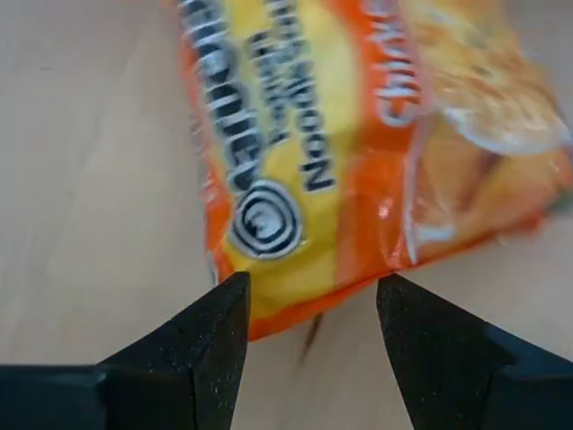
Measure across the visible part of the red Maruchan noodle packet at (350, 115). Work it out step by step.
Real span ≈ 12.4 cm
Endpoints: (205, 174), (520, 47)
Apparent span = sqrt((520 - 205)^2 + (174 - 47)^2) = 340 px
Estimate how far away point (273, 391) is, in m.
0.132
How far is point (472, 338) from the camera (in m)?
0.067
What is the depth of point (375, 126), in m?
0.120
